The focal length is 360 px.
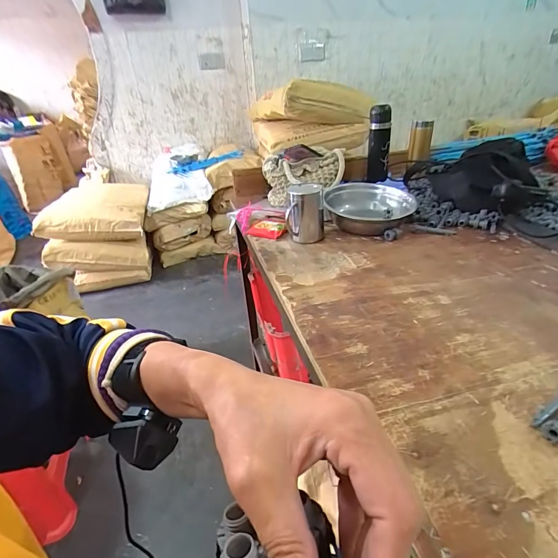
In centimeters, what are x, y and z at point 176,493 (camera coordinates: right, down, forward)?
(-33.3, 69.9, 117.7)

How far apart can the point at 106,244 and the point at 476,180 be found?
87.30 inches

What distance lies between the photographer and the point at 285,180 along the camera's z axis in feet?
3.48

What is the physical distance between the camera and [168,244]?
281.4 cm

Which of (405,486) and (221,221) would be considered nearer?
(405,486)

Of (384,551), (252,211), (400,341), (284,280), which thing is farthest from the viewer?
(252,211)

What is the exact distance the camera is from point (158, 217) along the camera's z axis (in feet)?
9.05

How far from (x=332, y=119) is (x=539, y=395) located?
1.98 m

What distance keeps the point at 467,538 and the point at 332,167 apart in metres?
0.94

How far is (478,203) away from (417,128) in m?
0.37

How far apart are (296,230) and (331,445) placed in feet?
2.45

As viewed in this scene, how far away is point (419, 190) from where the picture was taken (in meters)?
1.09

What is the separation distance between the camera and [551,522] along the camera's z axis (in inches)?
11.98

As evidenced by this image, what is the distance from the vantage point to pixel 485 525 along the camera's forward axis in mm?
304

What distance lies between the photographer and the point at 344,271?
0.71 meters

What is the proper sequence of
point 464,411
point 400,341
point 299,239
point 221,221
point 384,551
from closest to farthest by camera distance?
point 384,551, point 464,411, point 400,341, point 299,239, point 221,221

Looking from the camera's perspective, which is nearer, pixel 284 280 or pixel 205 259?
pixel 284 280

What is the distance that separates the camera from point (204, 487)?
3.891 ft

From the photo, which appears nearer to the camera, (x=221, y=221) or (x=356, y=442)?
(x=356, y=442)

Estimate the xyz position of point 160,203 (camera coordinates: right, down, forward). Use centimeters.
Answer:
(-86.3, -55.5, 264.6)

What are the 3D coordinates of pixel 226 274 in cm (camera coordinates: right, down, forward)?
(-37.6, -2.9, 258.5)

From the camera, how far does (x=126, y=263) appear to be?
2.44 meters

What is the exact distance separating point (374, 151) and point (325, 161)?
20.0cm
